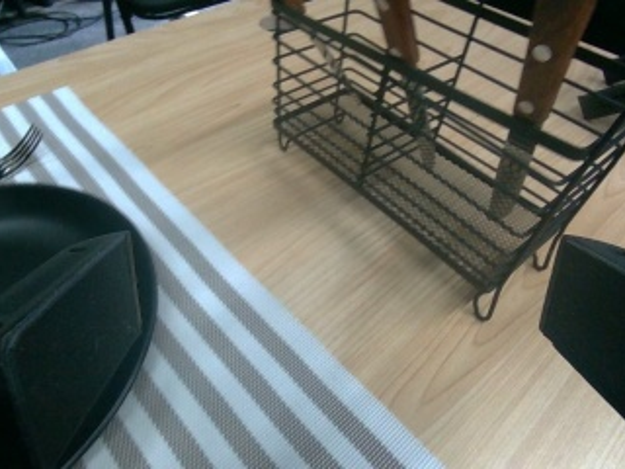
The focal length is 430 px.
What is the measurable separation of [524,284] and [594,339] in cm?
21.9

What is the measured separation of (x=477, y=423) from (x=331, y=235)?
0.14 meters

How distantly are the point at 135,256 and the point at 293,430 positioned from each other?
13.3 centimetres

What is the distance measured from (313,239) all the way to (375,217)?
50mm

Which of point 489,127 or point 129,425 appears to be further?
point 489,127

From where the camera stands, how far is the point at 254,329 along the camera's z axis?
0.25 m

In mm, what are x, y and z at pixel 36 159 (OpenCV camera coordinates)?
(-223, -61, 334)

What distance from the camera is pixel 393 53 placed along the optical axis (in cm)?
20.1

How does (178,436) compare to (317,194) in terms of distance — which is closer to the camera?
(178,436)

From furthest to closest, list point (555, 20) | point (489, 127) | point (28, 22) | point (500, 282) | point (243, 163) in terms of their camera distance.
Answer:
point (28, 22)
point (489, 127)
point (243, 163)
point (500, 282)
point (555, 20)

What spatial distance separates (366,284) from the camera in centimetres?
27.2

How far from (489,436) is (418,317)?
0.237 feet

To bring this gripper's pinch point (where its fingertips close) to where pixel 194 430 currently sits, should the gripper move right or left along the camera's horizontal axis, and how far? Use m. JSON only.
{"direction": "left", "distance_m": 0.066}

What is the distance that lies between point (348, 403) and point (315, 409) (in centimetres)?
1.8

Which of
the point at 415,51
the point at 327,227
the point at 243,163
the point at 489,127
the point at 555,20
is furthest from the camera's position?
the point at 489,127

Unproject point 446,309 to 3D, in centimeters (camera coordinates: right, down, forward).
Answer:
(8.2, 4.6, 26.4)

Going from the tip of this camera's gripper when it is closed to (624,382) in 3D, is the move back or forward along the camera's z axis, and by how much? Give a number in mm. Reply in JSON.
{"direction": "back", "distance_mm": 40}

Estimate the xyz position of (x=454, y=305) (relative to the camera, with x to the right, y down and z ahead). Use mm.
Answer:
(88, 44, 266)

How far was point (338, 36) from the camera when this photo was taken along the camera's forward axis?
0.734 feet

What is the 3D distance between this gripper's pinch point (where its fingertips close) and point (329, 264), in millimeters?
168

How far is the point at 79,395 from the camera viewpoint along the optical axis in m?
0.07

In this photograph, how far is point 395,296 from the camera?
26.8cm

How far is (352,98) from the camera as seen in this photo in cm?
40.2

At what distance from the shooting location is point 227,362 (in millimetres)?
235

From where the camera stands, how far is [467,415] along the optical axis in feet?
0.73

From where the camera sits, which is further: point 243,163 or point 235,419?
point 243,163

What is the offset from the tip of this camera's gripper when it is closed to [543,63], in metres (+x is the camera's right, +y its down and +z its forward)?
(0.071, -0.065, 0.029)
